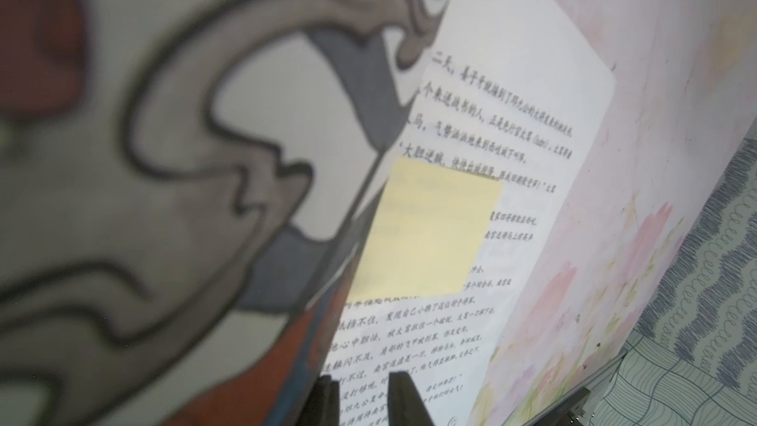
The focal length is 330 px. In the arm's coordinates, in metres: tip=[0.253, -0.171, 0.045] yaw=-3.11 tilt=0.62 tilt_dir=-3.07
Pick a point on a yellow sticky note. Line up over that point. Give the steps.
Yellow sticky note: pixel (429, 225)
Spot straight below the gripper: (322, 332)
Gap right in the picture: about 0.048 m
Gap up in the picture: about 0.026 m
Picture right, in the arm's axes = (cos(yaw), sin(yaw)) = (cos(-3.11), sin(-3.11)) = (-1.000, -0.032)
Picture up, in the arm's axes = (-sin(yaw), cos(yaw)) = (0.032, -1.000)
Move = gap right * picture right + gap up * picture up = 0.048 * (-1.000, -0.032) + 0.026 * (0.032, -1.000) = (-0.047, -0.028) m
Goal = tip + move = (0.253, -0.171) + (-0.047, -0.028) = (0.206, -0.199) m
Distance to move = sqrt((-0.047)^2 + (-0.028)^2) = 0.055 m
Already lined up (within 0.02 m)? 0.055 >= 0.02, so no
